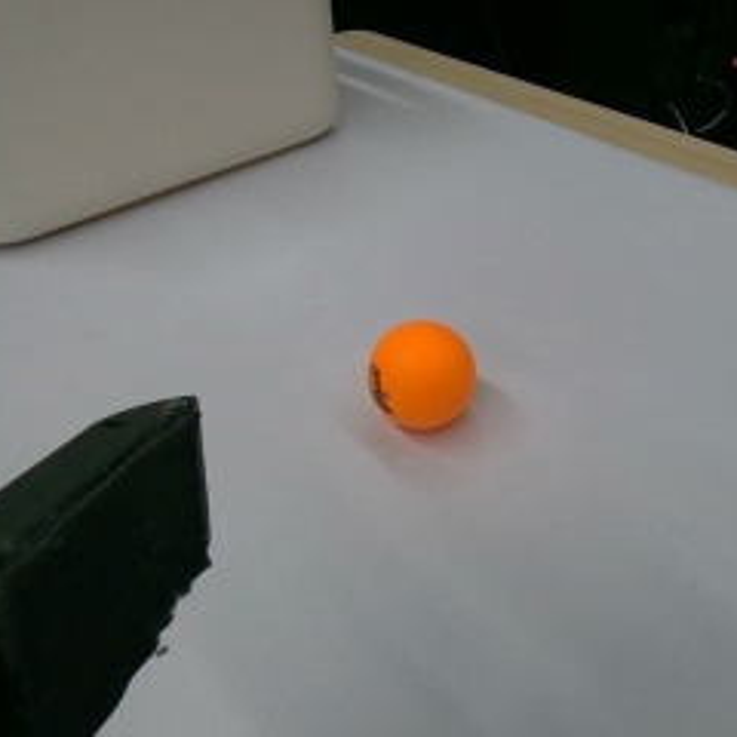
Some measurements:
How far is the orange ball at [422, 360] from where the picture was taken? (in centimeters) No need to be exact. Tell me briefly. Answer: 23 centimeters, roughly.
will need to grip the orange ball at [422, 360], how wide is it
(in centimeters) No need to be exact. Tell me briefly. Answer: It measures about 4 centimeters.
